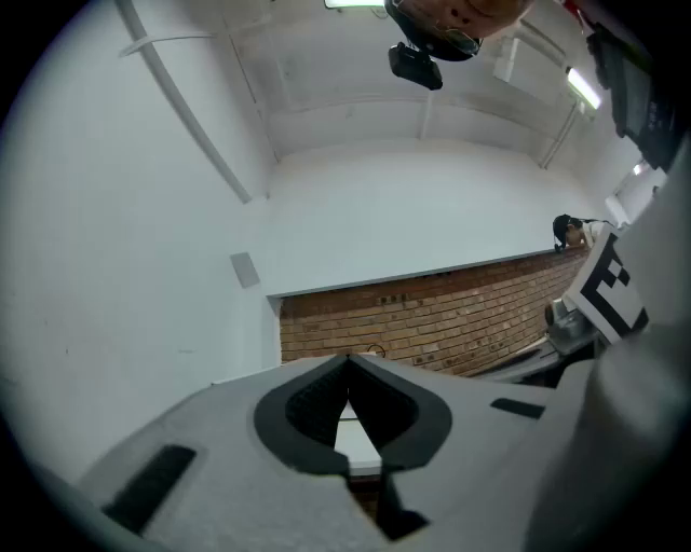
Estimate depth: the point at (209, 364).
Roughly 599 mm
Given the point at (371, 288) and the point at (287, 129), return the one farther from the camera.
The point at (287, 129)
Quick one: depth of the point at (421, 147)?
Roughly 1356 mm
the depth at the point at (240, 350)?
Roughly 817 mm
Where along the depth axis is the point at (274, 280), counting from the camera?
Roughly 1002 mm
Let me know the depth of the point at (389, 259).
Roughly 955 mm
